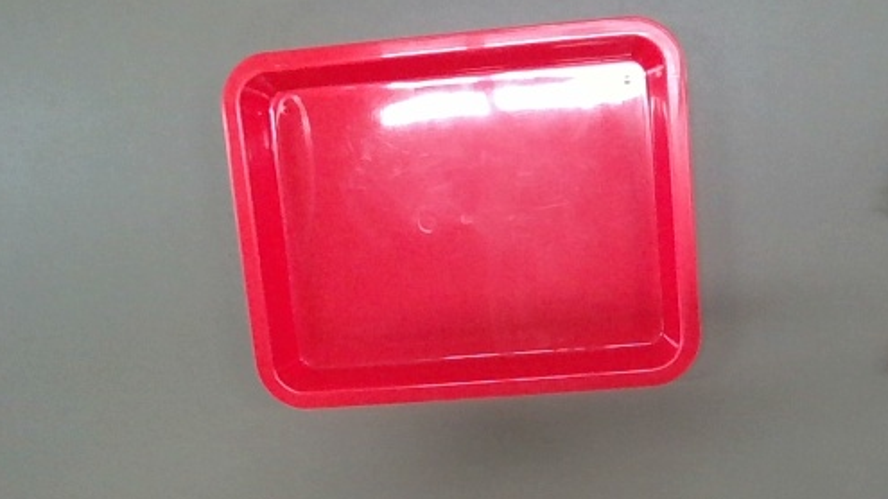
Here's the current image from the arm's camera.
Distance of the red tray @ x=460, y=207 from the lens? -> around 530 millimeters
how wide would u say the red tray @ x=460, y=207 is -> around 332 millimeters
